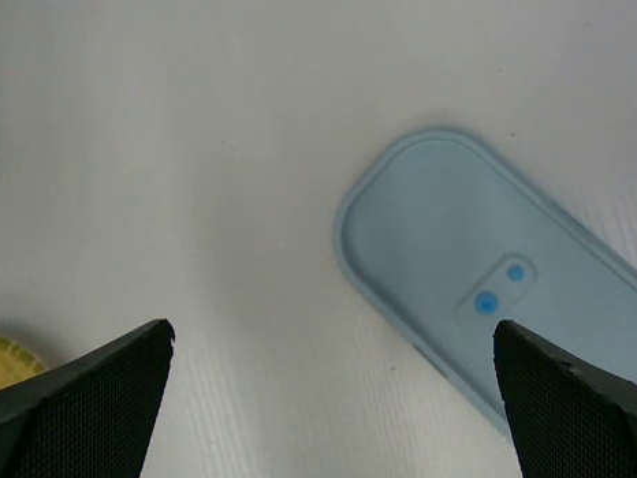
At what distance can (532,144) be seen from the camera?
0.268 metres

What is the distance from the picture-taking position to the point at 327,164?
11.92 inches

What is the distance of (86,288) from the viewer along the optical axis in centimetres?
35.1

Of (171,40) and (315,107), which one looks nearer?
(315,107)

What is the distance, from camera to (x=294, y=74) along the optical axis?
1.025ft

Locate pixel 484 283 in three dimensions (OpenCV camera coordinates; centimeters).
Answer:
(8.5, 2.3, 27.0)

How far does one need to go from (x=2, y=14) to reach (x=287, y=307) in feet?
0.968

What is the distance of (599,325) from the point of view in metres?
0.252

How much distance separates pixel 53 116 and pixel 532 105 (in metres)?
0.302

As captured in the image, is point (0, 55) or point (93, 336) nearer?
point (93, 336)

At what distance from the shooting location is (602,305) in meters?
0.252

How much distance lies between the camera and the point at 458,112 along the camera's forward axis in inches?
11.07

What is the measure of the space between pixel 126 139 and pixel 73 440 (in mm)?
281

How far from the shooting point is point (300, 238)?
1.004 feet

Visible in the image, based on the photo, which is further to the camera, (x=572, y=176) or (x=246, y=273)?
(x=246, y=273)

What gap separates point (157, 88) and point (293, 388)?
20.3cm

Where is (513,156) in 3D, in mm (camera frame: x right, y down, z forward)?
(100, -42, 271)
